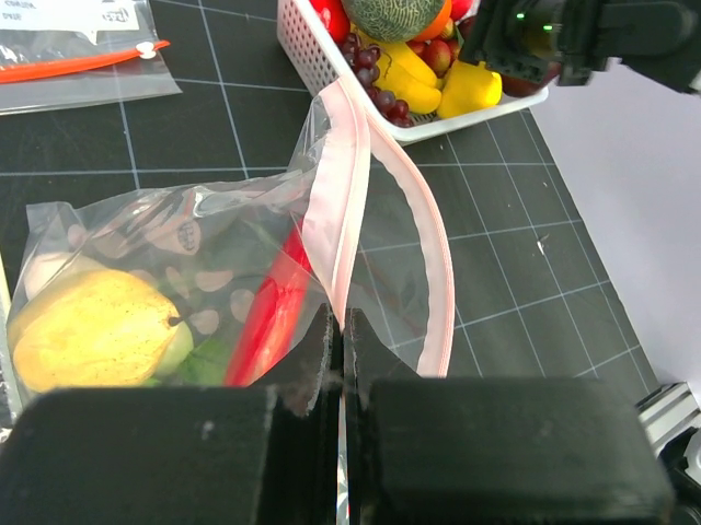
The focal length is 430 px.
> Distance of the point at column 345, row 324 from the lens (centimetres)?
That's 12.6 centimetres.
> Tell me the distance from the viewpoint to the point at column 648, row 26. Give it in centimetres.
It's about 28.1 centimetres away.
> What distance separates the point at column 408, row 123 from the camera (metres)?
Approximately 0.472 metres.
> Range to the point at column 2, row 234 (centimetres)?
Depth: 31.9 centimetres.
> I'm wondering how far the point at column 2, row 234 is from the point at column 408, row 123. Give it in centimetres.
roughly 38.2 centimetres
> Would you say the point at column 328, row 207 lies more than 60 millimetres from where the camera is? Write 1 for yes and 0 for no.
1
